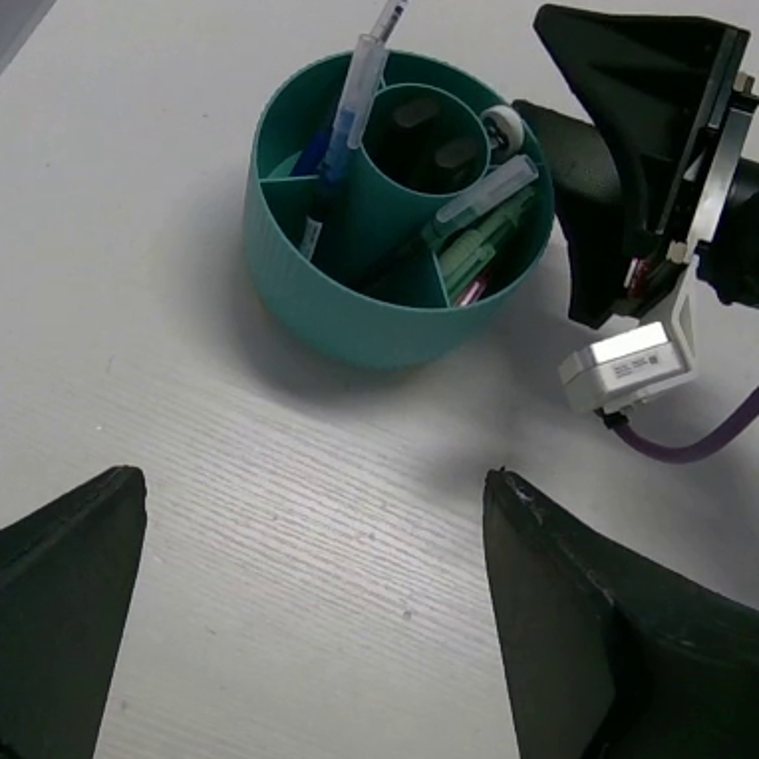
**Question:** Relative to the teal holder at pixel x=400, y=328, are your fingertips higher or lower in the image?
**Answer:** lower

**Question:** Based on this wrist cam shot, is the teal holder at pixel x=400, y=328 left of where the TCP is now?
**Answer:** nope

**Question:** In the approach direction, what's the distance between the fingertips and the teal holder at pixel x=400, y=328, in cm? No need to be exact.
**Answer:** 17 cm

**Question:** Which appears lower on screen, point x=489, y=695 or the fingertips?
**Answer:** point x=489, y=695

